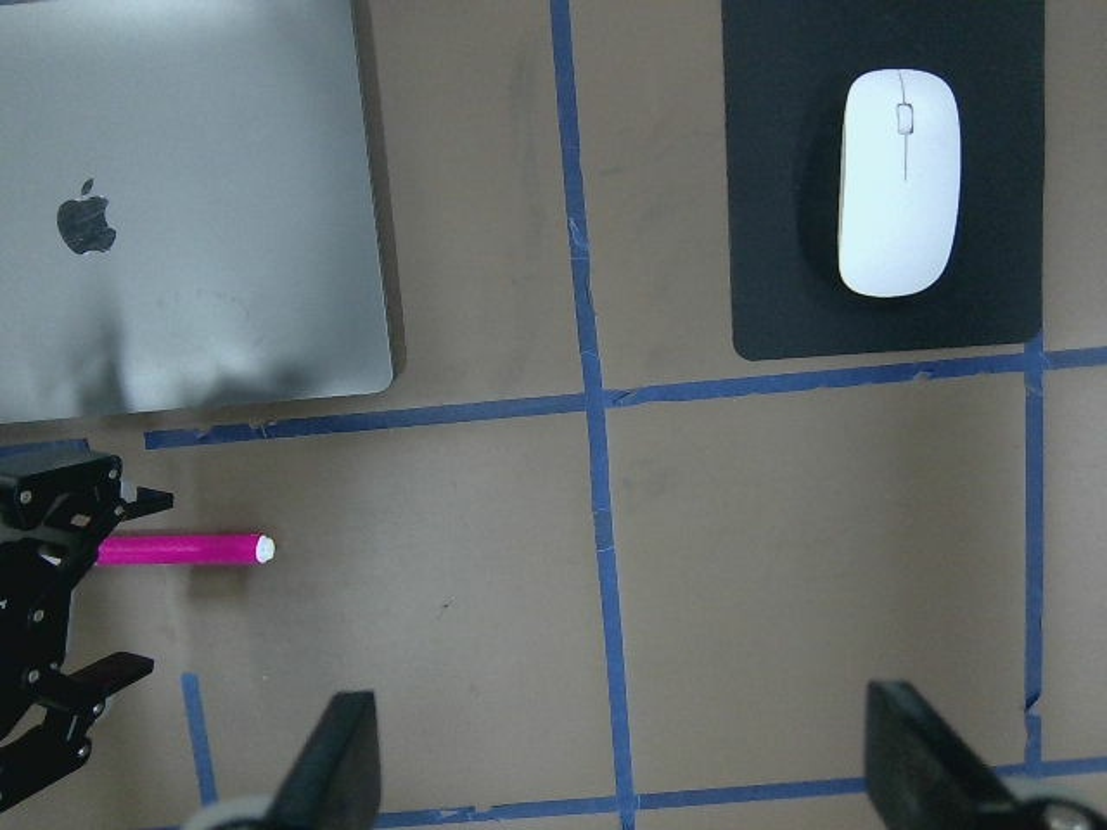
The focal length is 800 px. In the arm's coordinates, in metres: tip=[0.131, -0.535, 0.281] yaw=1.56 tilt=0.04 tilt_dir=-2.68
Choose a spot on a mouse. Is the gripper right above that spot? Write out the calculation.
Mouse: pixel (902, 125)
Going straight down, the gripper lands at: (589, 479)
Offset right in the image: about 0.156 m
Offset up in the image: about 0.178 m
Image right, in the arm's axes = (cos(yaw), sin(yaw)) = (cos(1.56), sin(1.56)) = (0.011, 1.000)
Image up, in the arm's axes = (-sin(yaw), cos(yaw)) = (-1.000, 0.011)
Move = offset right * image right + offset up * image up = 0.156 * (0.011, 1.000) + 0.178 * (-1.000, 0.011) = (-0.176, 0.158) m
New position = tip + move = (0.131, -0.535) + (-0.176, 0.158) = (-0.045, -0.377) m
Length of the move = sqrt((-0.176)^2 + 0.158^2) = 0.237 m
Lined up (within 0.02 m)? 0.237 >= 0.02, so no
